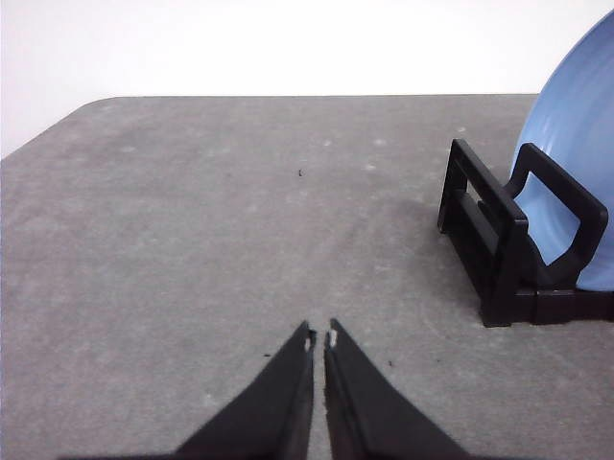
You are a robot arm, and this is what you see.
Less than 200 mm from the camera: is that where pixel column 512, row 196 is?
no
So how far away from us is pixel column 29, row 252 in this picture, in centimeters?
35.4
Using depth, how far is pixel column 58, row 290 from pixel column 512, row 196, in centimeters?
34.9
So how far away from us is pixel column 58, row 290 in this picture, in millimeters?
314
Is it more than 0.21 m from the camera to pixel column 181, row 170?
yes
